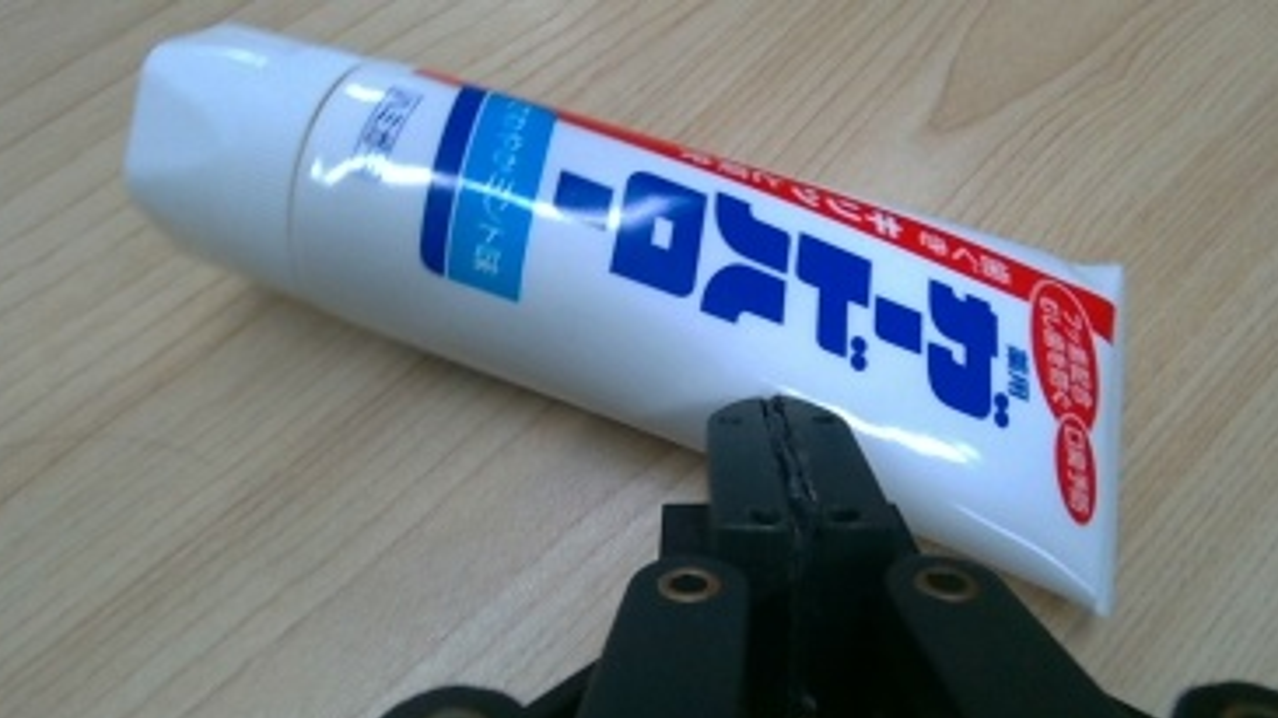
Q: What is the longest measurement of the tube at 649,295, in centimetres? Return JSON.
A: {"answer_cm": 15.5}
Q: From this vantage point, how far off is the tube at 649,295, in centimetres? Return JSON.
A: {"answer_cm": 10.9}
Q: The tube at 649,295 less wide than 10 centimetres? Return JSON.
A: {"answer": true}
